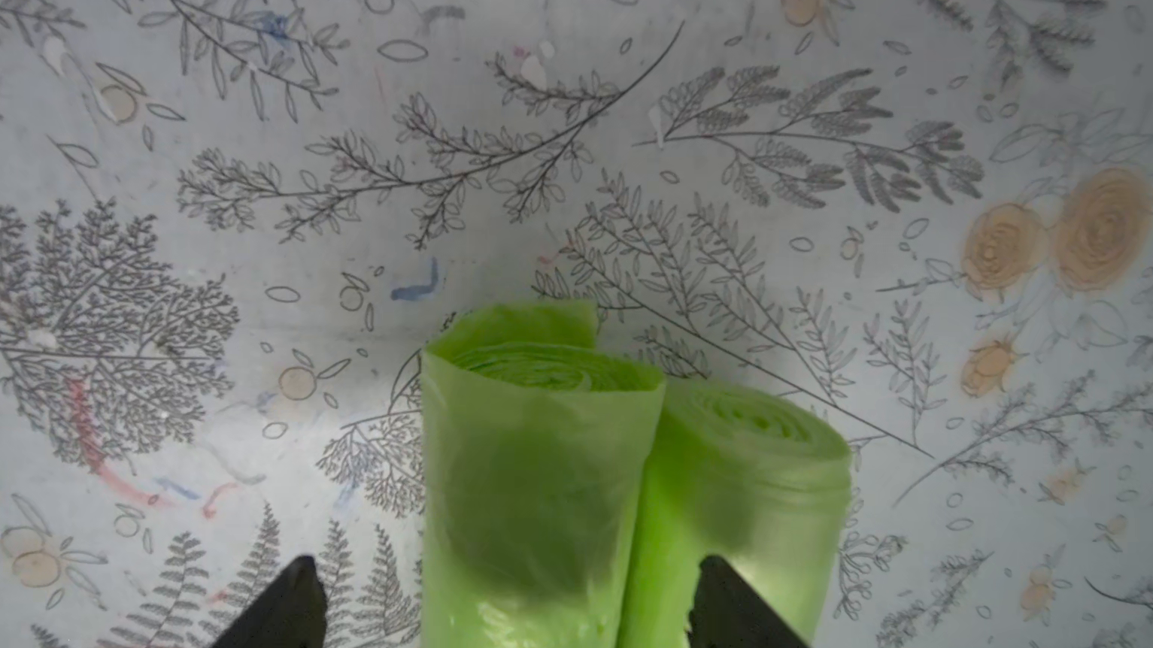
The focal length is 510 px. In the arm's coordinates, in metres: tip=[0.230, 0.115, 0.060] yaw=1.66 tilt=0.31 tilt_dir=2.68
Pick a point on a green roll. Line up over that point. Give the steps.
Green roll: pixel (541, 416)
Going straight down, the gripper lands at: (506, 565)
Gap right in the picture ≈ 0.007 m
Gap up in the picture ≈ 0.029 m
Picture right, in the arm's axes = (cos(yaw), sin(yaw)) = (cos(1.66), sin(1.66)) = (-0.089, 0.996)
Picture up, in the arm's axes = (-sin(yaw), cos(yaw)) = (-0.996, -0.089)
Move = gap right · picture right + gap up · picture up = 0.007 · (-0.089, 0.996) + 0.029 · (-0.996, -0.089) = (-0.030, 0.004) m
Goal = tip + move = (0.230, 0.115) + (-0.030, 0.004) = (0.200, 0.119) m
Distance to move = √((-0.030)² + 0.004²) = 0.030 m
Lined up before the move (within 0.02 m)? 0.030 ≥ 0.02, so no
